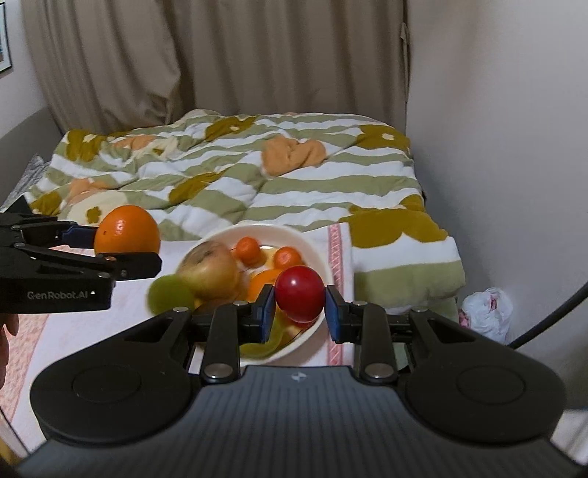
Estimate, in the real 3D scene, the distance from the striped quilt at (235,173) to the small red fruit at (300,293). Tell me briefly. About 71.7 centimetres apart.
Tell me how far into the scene the white bowl at (310,255) sits, measured from the camera. Answer in a sentence. The white bowl at (310,255) sits about 34.0 centimetres away.
How far into the scene is the spot at pixel (262,253), counting from the camera? Tell me briefly. Maybe 36.9 centimetres.
Say the depth of the striped quilt at (235,173). Tell me briefly. Looks like 79.7 centimetres.
Distance from camera to the spot at pixel (377,204): does it exceed 41 centimetres? Yep
